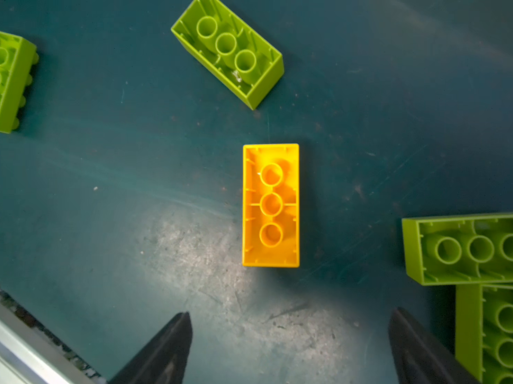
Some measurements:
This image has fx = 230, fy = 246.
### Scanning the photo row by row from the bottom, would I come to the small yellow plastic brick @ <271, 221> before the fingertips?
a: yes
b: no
b

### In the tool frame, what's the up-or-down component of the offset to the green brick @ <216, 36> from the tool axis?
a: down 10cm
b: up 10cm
b

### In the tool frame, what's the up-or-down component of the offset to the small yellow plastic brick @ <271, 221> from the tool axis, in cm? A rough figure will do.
up 1cm

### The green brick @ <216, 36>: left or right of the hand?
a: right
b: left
b

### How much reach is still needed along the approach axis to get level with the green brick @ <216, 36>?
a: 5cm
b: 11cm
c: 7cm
b

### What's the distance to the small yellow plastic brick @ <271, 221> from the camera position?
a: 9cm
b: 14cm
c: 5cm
b

